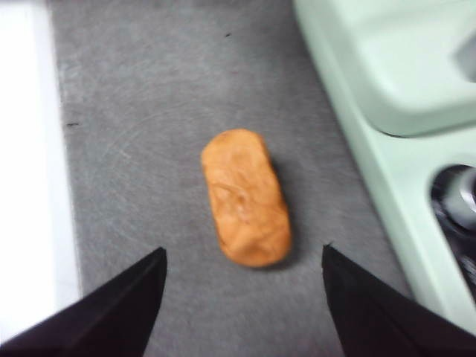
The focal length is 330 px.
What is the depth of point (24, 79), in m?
0.284
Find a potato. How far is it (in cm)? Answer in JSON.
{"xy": [246, 198], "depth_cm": 20.7}
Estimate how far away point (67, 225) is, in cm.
24.3
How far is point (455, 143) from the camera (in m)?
0.219
